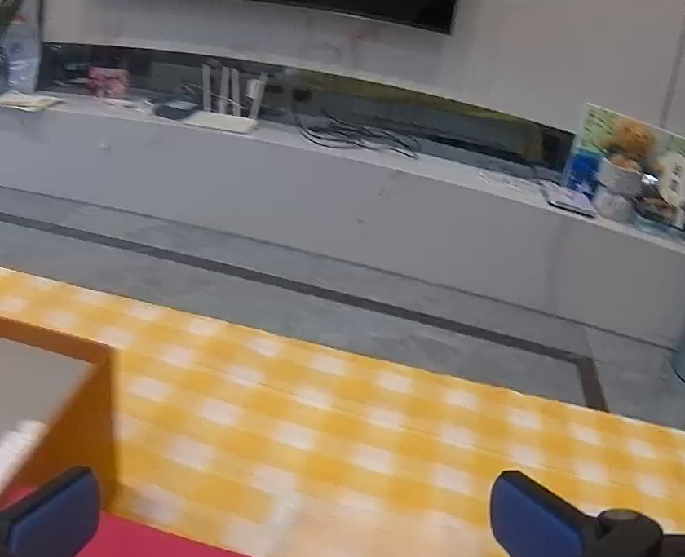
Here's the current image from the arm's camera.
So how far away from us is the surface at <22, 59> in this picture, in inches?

70.3

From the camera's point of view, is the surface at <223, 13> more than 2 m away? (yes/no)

No.

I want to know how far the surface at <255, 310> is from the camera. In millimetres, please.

1403

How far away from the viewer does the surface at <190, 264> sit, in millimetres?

1538

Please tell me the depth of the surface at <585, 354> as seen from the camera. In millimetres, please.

1497

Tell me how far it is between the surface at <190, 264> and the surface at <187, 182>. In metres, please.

0.297

